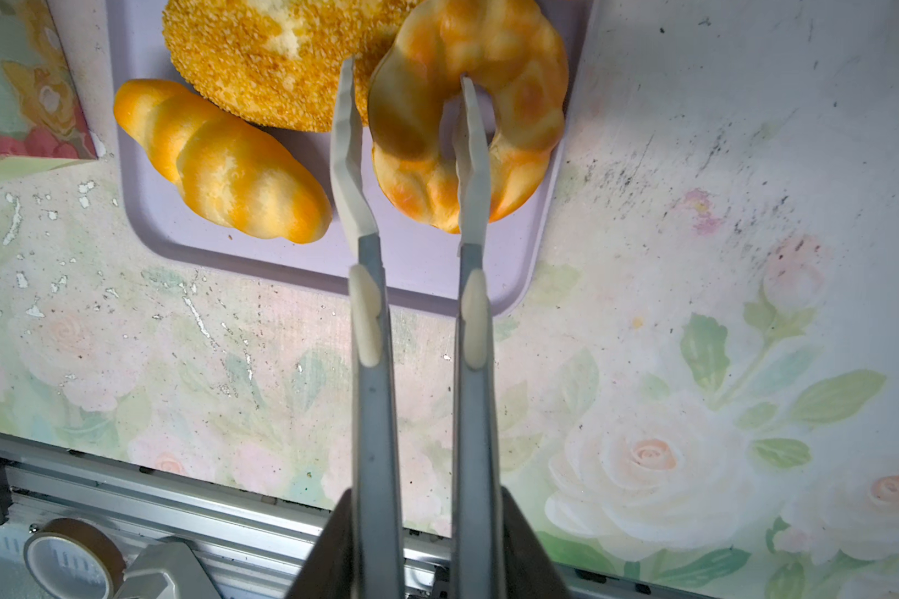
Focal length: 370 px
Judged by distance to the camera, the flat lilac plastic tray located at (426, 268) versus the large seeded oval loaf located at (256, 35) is farther.
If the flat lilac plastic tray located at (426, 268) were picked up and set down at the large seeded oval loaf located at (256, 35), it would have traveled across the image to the left.
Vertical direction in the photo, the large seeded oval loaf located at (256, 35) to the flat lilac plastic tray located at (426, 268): down.
